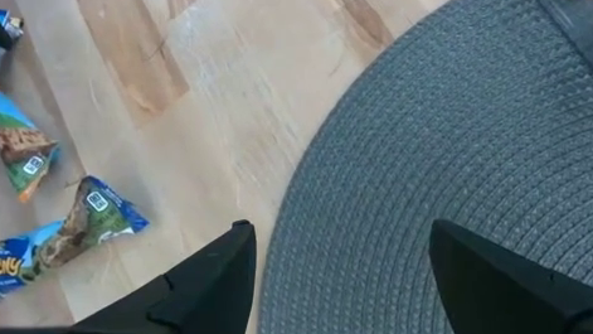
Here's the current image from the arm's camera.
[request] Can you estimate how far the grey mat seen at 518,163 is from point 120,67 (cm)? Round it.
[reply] 24
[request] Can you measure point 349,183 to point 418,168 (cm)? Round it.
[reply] 3
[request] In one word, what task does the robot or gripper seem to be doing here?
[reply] Tidying
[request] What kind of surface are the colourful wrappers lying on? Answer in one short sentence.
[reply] They are lying on a light wooden surface.
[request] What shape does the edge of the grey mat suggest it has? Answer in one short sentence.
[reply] Its curved edge suggests that it is round.
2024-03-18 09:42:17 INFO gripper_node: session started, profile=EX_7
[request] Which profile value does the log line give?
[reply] EX_7
